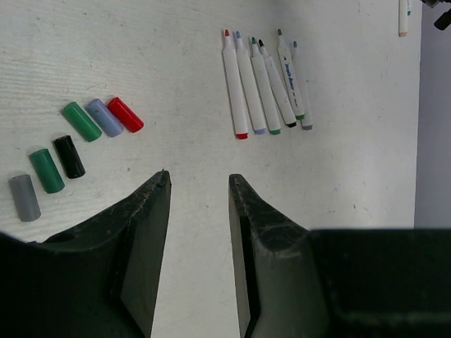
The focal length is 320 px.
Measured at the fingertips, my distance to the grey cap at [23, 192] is 13.7 centimeters.
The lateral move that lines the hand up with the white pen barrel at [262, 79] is 6.1 centimeters right.
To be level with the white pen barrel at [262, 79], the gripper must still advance 19.8 centimeters.
